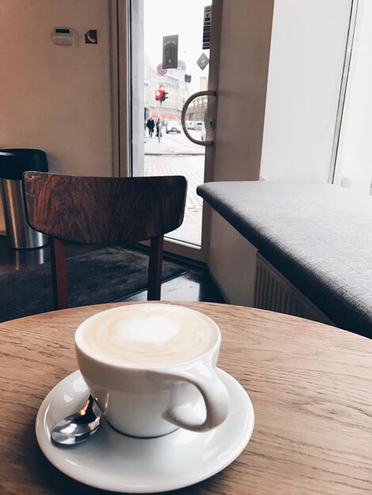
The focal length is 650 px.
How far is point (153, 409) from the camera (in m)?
0.441
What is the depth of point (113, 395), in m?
0.443
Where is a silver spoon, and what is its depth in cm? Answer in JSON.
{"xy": [77, 425], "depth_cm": 46.6}
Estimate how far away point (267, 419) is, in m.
0.500
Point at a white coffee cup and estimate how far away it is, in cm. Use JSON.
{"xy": [153, 368], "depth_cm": 43.1}
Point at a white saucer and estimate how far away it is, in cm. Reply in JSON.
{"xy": [143, 455], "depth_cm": 44.5}
